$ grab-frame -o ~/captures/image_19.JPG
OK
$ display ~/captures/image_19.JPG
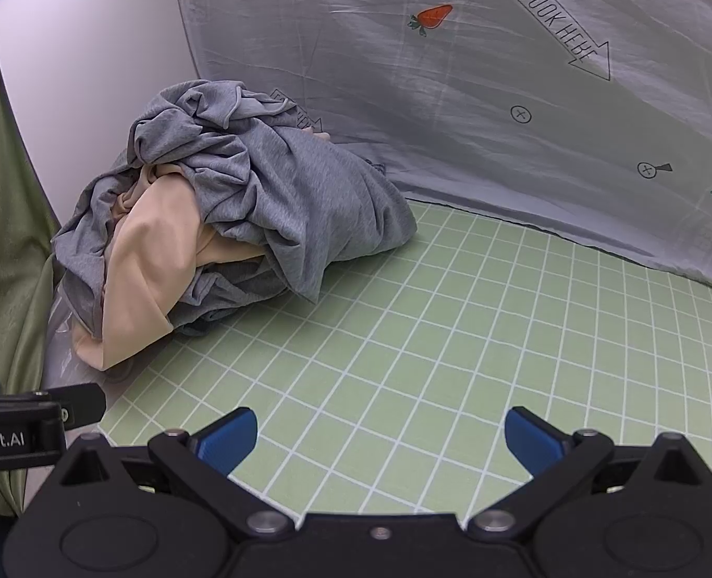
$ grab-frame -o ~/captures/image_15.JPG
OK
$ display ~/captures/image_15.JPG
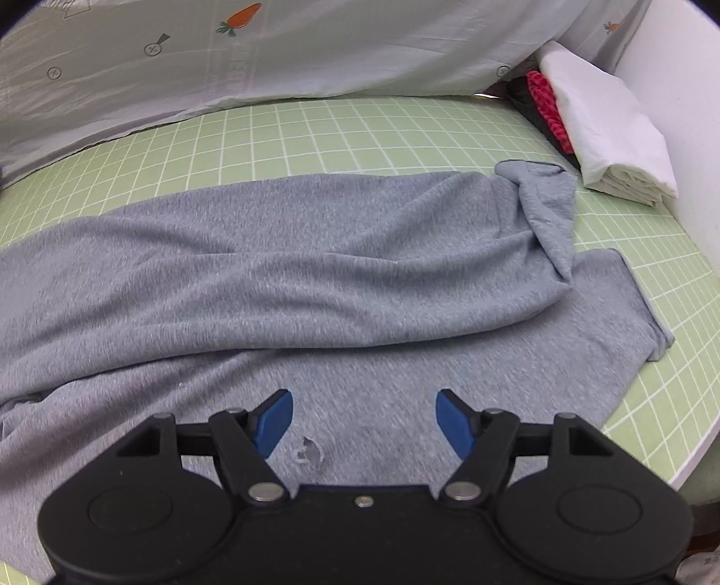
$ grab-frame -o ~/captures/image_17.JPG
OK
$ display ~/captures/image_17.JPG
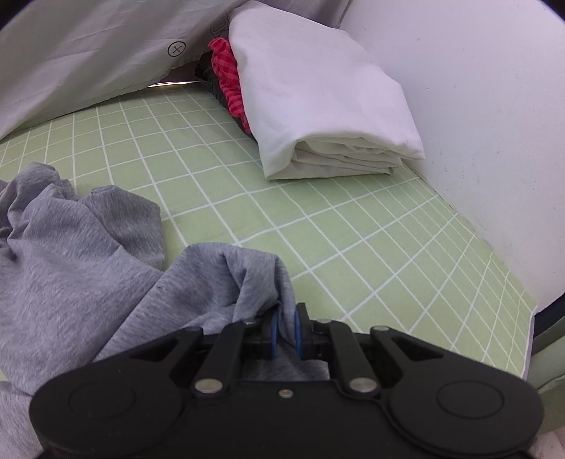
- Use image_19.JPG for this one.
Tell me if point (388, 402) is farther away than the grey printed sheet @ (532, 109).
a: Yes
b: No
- b
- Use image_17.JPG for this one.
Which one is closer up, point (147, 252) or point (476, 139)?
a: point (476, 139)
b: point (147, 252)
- b
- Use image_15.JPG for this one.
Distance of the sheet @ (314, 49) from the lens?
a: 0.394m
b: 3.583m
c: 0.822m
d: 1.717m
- a
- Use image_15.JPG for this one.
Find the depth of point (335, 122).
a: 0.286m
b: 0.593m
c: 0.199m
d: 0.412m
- d
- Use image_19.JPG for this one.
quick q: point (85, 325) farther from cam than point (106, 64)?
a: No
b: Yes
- a
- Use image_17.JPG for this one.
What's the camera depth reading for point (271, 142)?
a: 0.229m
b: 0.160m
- a
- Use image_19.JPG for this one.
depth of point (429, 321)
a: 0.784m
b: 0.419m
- b
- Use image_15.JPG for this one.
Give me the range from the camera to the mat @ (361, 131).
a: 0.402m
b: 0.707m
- a
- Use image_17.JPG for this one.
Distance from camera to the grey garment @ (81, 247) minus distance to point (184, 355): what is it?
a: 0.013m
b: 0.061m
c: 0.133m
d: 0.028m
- b
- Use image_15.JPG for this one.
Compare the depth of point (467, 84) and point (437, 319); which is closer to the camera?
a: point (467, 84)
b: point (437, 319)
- b
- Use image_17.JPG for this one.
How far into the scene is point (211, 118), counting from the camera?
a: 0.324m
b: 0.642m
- a
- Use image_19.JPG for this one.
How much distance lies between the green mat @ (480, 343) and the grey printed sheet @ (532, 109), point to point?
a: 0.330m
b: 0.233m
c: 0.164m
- a
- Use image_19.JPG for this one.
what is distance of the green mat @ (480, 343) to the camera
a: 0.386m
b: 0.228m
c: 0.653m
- a
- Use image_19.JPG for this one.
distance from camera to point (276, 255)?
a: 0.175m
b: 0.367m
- b
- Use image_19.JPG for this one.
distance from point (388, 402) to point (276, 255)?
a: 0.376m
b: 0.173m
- b
